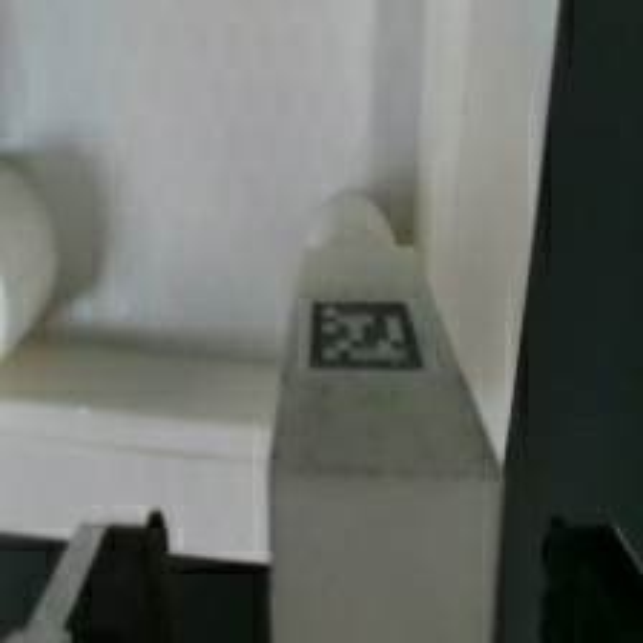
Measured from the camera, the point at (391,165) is 14.2cm away.
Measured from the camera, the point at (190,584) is 17.8cm away.
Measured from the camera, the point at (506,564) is 17.2cm away.
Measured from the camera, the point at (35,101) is 14.0cm away.
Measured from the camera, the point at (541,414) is 16.0cm away.
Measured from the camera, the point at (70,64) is 13.8cm away.
